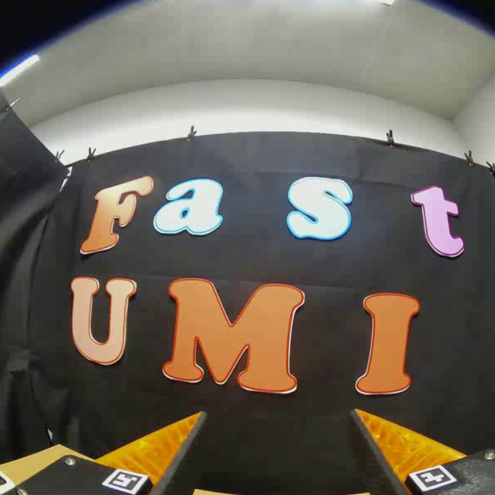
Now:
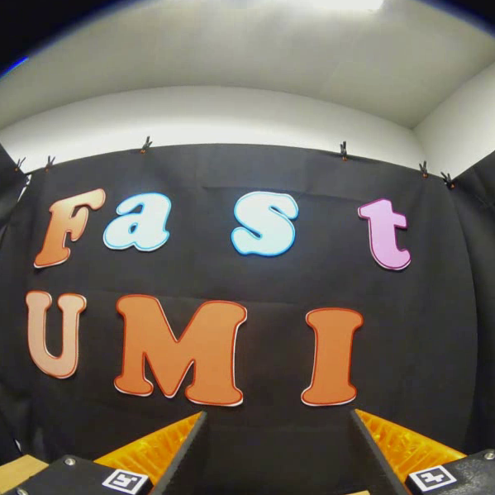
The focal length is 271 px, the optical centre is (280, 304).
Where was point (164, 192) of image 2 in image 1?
[214, 178]
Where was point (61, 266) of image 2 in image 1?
[109, 252]
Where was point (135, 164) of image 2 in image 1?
[182, 151]
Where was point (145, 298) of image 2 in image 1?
[199, 282]
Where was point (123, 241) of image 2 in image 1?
[174, 226]
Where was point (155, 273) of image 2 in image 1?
[208, 258]
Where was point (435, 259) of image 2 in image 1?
[487, 246]
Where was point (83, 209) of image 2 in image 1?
[131, 196]
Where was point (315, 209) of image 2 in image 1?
[368, 195]
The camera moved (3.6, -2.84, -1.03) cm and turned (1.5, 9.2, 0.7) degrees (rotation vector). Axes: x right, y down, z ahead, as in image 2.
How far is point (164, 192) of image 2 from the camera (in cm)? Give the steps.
Match in image 1: (214, 178)
Lens distortion: too large to triangulate
Estimated depth ≈ 75.8 cm
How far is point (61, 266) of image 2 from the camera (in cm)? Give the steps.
Match in image 1: (109, 252)
Lens distortion: too large to triangulate
Estimated depth ≈ 69.6 cm
